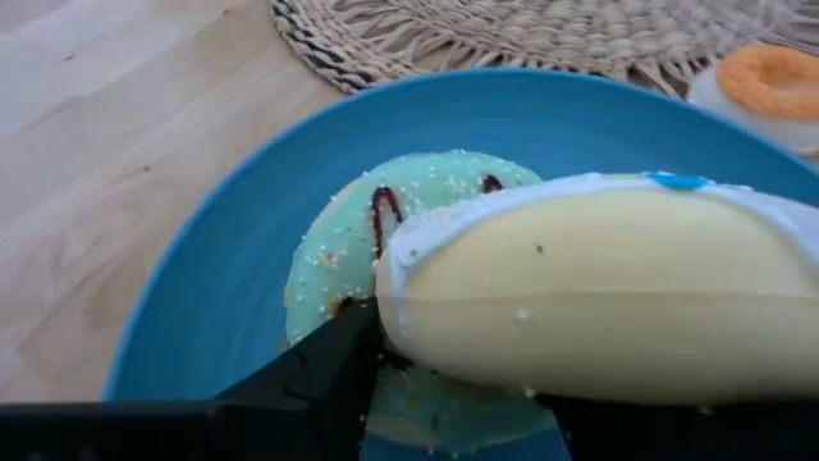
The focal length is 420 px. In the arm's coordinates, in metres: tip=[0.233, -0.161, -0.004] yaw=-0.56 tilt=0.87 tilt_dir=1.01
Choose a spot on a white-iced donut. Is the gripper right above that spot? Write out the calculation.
White-iced donut: pixel (602, 282)
Going straight down, the gripper lands at: (451, 307)
Offset right in the image: about 0.015 m
Offset up in the image: about -0.016 m (measured parallel to the ground, though from here the point appears above the landing spot)
Image right, in the arm's axes = (cos(yaw), sin(yaw)) = (cos(-0.56), sin(-0.56)) = (0.847, -0.531)
Image up, in the arm's axes = (-sin(yaw), cos(yaw)) = (0.531, 0.847)
Move = offset right * image right + offset up * image up = 0.015 * (0.847, -0.531) + (-0.016) * (0.531, 0.847) = (0.004, -0.022) m
Target = tip + move = (0.233, -0.161) + (0.004, -0.022) = (0.237, -0.183) m
Length of the move = sqrt(0.004^2 + (-0.022)^2) = 0.022 m
Lined up (within 0.02 m)? 0.022 >= 0.02, so no
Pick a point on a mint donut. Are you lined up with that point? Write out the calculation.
Mint donut: pixel (371, 243)
Going straight down, the gripper lands at: (451, 307)
Offset right in the image: about -0.020 m
Offset up in the image: about 0.011 m
Image right, in the arm's axes = (cos(yaw), sin(yaw)) = (cos(-0.56), sin(-0.56)) = (0.847, -0.531)
Image up, in the arm's axes = (-sin(yaw), cos(yaw)) = (0.531, 0.847)
Move = offset right * image right + offset up * image up = -0.020 * (0.847, -0.531) + 0.011 * (0.531, 0.847) = (-0.011, 0.020) m
Target = tip + move = (0.233, -0.161) + (-0.011, 0.020) = (0.222, -0.141) m
Length of the move = sqrt((-0.011)^2 + 0.020^2) = 0.023 m
Lined up (within 0.02 m)? 0.023 >= 0.02, so no
